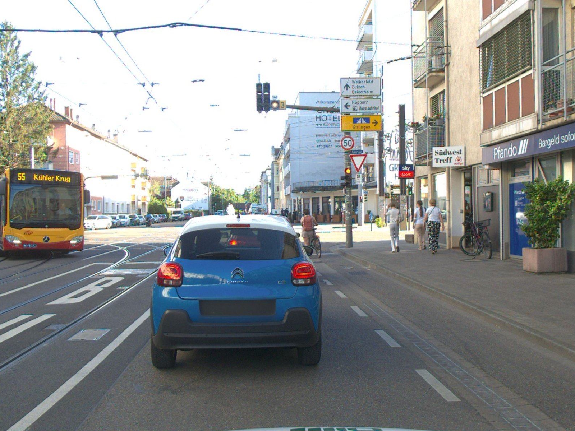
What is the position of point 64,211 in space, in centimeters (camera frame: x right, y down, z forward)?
(-817, -15, 2156)

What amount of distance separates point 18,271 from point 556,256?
1346cm

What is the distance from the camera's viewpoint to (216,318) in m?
5.34

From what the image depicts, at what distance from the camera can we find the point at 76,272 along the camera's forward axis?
50.7 ft

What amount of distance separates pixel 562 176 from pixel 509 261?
12.2ft

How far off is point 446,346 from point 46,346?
15.3ft

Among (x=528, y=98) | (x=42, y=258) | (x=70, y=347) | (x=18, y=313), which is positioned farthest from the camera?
(x=42, y=258)

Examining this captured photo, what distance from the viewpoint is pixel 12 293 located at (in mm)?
11474

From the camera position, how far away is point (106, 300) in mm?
10379

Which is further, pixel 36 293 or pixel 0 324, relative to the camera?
pixel 36 293

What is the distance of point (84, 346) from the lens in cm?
686

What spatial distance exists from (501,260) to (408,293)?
516 centimetres

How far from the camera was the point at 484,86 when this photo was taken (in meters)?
15.1

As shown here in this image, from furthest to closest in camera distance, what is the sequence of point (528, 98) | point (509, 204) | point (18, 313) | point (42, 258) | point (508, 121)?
point (42, 258) > point (509, 204) > point (508, 121) > point (528, 98) > point (18, 313)

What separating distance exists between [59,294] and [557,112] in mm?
10463

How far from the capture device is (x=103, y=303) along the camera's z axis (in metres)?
10.1

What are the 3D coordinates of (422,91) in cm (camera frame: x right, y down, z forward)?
(530, -465, 2265)

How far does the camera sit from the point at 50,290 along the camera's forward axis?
1192 centimetres

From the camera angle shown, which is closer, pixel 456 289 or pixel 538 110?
pixel 456 289

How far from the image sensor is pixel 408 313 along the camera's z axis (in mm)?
8999

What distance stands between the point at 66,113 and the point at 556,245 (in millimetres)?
78127

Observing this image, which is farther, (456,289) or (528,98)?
(528,98)

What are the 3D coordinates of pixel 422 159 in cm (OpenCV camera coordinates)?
(484, -191, 2073)
